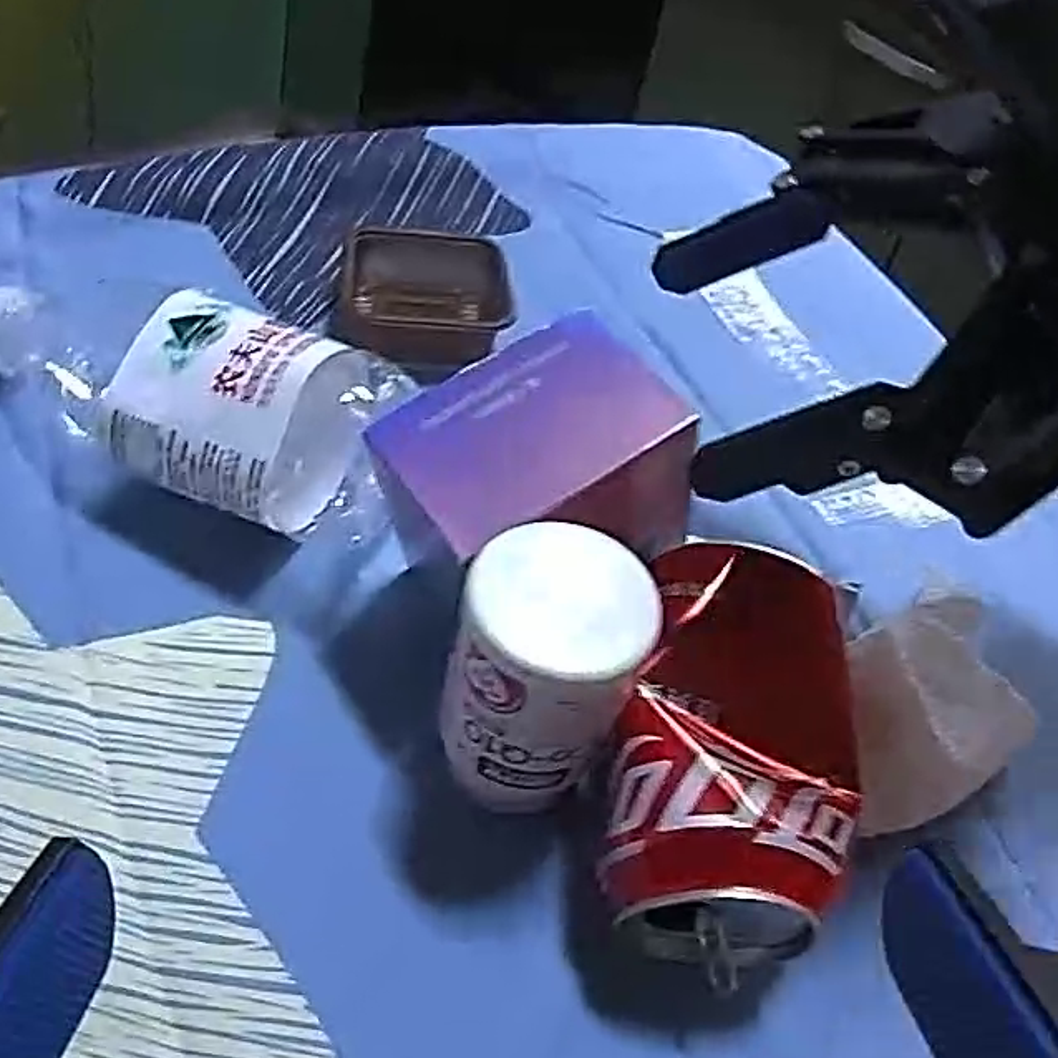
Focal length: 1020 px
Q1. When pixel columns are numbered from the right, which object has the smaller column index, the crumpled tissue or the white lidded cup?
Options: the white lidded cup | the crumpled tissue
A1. the crumpled tissue

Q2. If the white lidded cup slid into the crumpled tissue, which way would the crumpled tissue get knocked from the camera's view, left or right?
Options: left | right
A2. right

